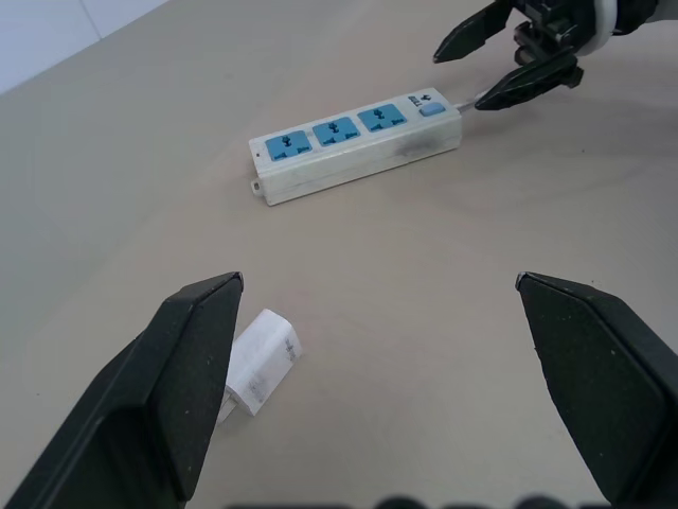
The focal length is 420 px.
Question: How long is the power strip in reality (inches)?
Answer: 6.6 inches

